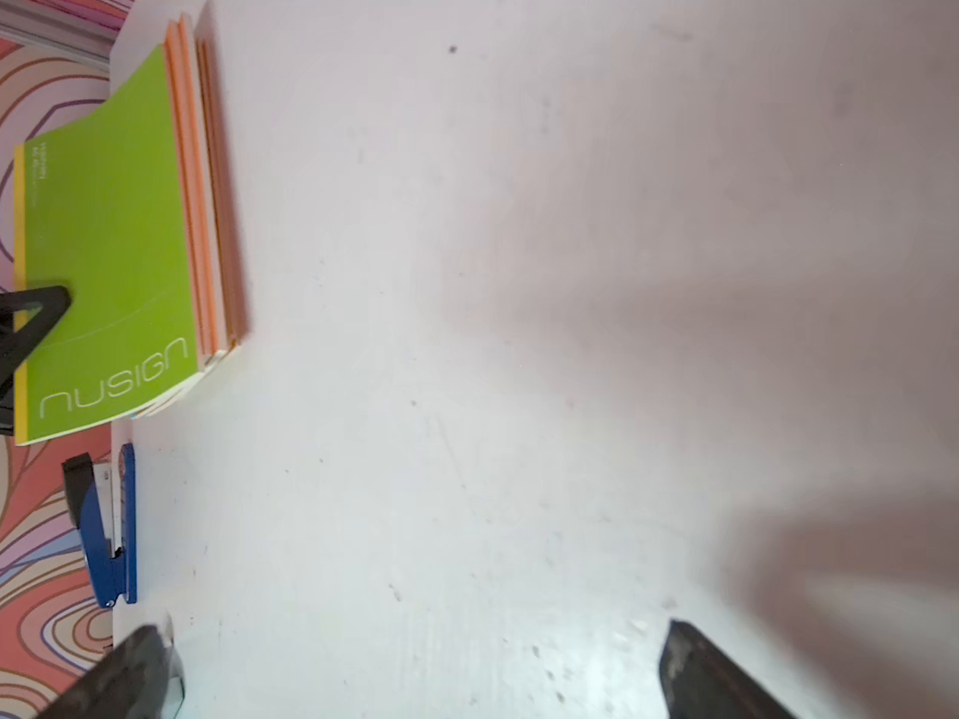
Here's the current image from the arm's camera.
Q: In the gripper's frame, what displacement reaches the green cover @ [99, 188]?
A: 8.8 inches left, 1.3 inches up, 11.7 inches forward
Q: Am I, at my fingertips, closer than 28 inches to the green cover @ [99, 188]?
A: yep
